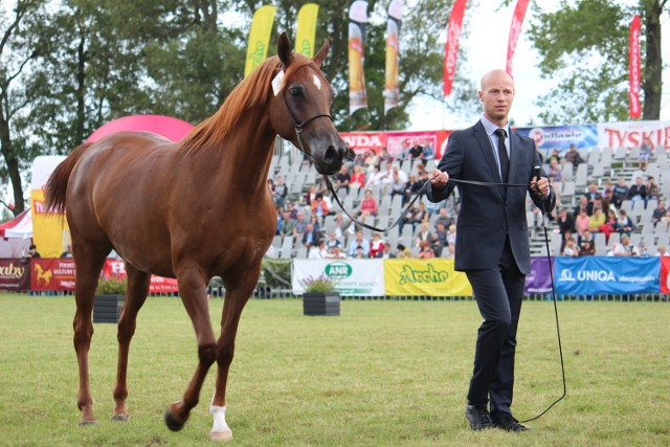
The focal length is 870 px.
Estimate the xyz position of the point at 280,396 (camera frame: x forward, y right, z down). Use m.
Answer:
(7.35, -0.46, 1.45)

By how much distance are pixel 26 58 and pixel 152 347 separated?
1653 inches

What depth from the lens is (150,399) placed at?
7312 mm

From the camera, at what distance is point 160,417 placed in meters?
6.52

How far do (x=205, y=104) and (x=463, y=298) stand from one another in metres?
24.1

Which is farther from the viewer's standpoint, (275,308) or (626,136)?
(626,136)

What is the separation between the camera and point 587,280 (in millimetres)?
21312

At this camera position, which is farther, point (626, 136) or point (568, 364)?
point (626, 136)

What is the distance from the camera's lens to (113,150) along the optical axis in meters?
7.34

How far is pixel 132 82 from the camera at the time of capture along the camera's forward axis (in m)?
48.8

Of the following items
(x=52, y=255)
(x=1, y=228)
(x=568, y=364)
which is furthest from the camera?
(x=1, y=228)

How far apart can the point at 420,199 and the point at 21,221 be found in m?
17.8

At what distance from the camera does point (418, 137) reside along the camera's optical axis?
29.9 meters

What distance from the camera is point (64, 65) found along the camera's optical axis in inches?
1967

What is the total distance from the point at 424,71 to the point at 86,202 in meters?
43.0

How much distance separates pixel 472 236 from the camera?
5918mm

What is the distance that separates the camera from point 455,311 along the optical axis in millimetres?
18016

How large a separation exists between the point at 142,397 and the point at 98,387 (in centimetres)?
77

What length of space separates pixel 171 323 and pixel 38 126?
37454mm

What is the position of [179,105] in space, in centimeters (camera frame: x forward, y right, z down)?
(4319, -769, -585)

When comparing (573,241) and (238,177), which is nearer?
(238,177)

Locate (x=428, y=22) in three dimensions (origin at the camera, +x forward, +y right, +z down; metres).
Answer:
(48.25, 5.18, -11.11)

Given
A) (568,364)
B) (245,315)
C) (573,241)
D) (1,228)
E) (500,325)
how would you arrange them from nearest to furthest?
(500,325), (568,364), (245,315), (573,241), (1,228)
